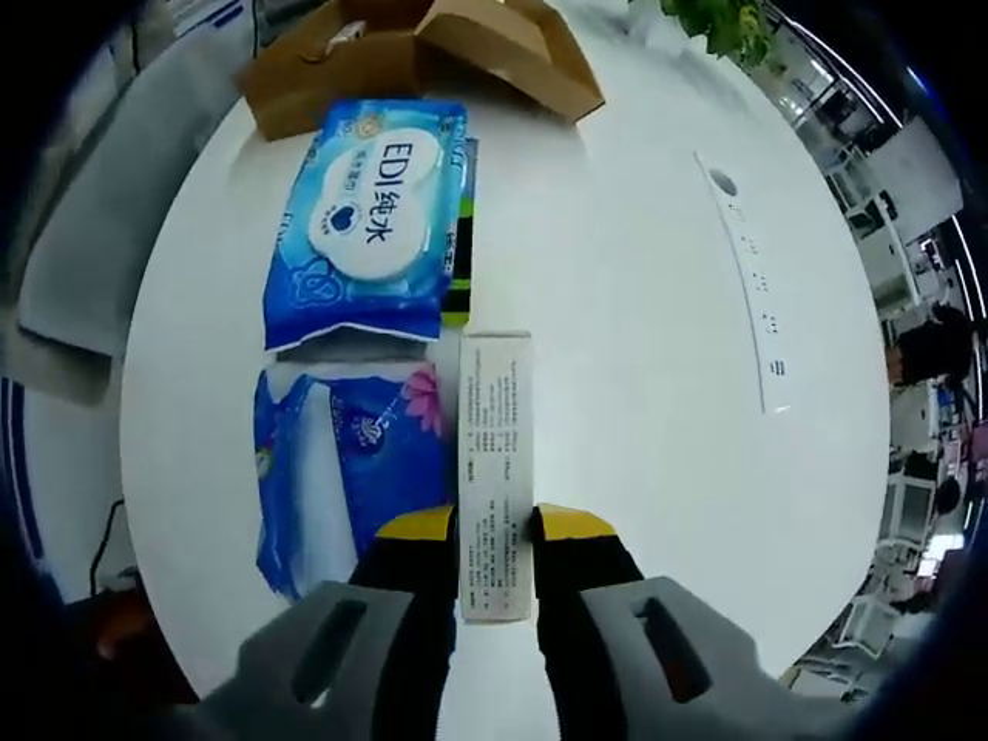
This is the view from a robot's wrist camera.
If the camera's axes are x right, y down, z forward, what are the coordinates of the blue soft pack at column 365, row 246 relative to the camera, in cm? -6.9, -6.3, 15.4
What is the 3D position of the white label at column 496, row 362 relative to the camera, given as x, y, z in cm with axes x right, y down, z forward? 0.0, -0.1, 12.4
